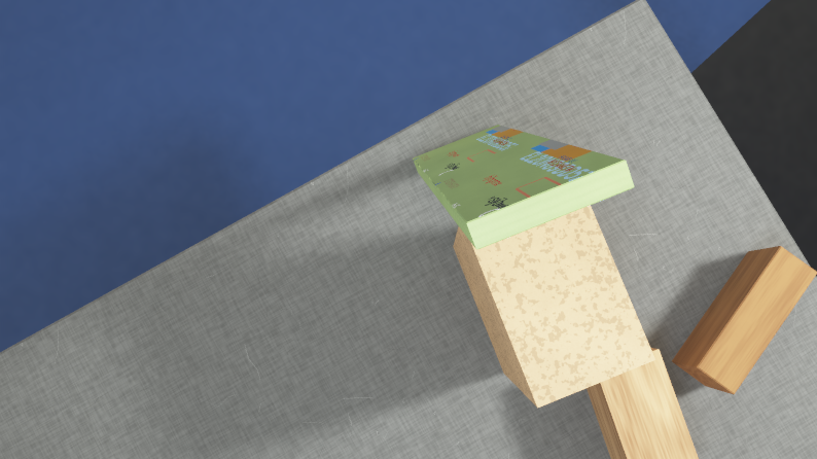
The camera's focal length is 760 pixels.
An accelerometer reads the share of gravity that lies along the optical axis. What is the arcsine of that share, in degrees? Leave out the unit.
84
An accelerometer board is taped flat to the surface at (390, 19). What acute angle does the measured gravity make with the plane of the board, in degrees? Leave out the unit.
90
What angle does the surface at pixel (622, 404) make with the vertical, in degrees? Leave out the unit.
90
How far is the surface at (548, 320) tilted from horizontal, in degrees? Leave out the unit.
0
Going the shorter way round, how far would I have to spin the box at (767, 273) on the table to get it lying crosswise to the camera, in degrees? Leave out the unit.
53
